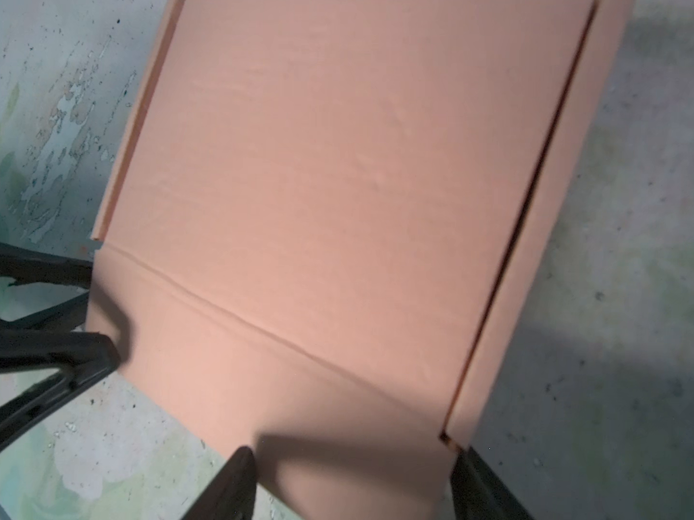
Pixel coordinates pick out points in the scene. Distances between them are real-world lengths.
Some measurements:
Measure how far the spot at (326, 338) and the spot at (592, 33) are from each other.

8.8 cm

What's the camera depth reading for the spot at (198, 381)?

10.2 cm

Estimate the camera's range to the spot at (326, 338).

8.5 cm

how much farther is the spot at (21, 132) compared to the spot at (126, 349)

14.6 cm

